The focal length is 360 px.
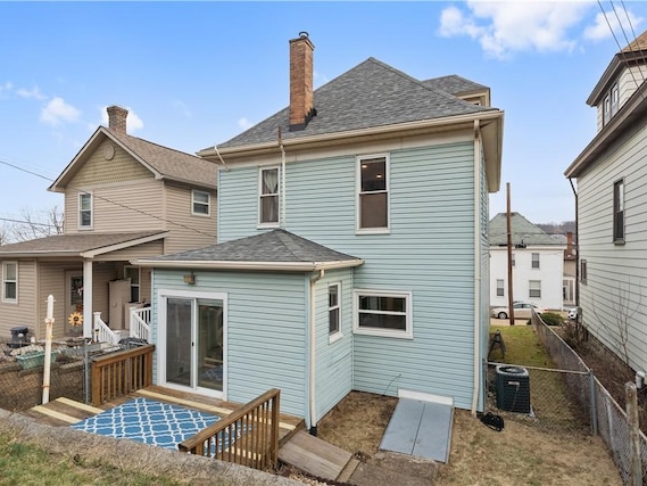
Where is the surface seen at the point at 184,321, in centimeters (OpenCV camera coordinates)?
(-281, 159, 723)

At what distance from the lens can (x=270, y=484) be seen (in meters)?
3.14

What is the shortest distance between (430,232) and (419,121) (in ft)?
7.34

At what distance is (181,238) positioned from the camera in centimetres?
1378

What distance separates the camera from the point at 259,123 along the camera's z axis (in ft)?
33.1

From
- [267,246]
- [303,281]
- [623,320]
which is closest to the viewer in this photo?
[303,281]

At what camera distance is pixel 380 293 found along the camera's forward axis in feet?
25.5

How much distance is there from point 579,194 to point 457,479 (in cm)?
1336

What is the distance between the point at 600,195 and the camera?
437 inches

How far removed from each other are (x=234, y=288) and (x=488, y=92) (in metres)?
8.55

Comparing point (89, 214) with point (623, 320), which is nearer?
point (623, 320)

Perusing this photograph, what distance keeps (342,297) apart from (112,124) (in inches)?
543

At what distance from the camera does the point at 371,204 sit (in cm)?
801

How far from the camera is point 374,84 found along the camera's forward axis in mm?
9445

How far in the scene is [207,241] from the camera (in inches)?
590

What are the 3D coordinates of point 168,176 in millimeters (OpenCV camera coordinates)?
(-5562, -2369, 12846)

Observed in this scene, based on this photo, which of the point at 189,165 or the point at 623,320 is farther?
the point at 189,165

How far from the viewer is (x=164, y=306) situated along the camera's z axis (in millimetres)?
7436

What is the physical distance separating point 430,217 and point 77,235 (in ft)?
45.9

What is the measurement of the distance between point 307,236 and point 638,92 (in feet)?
23.8

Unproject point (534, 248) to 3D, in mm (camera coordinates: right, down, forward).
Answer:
(17573, 475, 29889)

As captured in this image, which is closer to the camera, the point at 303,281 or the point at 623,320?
the point at 303,281

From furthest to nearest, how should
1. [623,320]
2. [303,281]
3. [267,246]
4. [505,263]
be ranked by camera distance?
[505,263] > [623,320] > [267,246] > [303,281]
